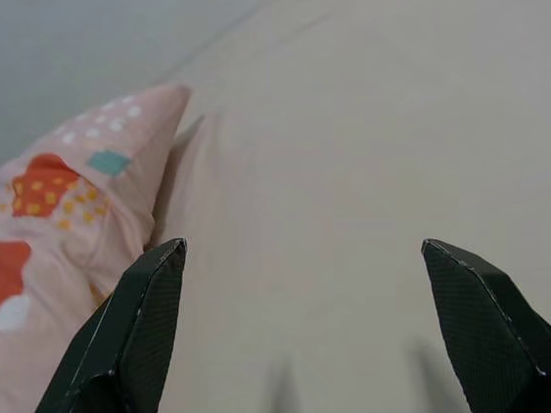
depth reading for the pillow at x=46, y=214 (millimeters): 337
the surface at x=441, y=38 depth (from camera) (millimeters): 356
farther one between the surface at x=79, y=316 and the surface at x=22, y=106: surface at x=22, y=106
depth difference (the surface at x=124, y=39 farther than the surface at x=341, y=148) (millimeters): 507
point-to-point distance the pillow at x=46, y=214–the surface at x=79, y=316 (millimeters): 99
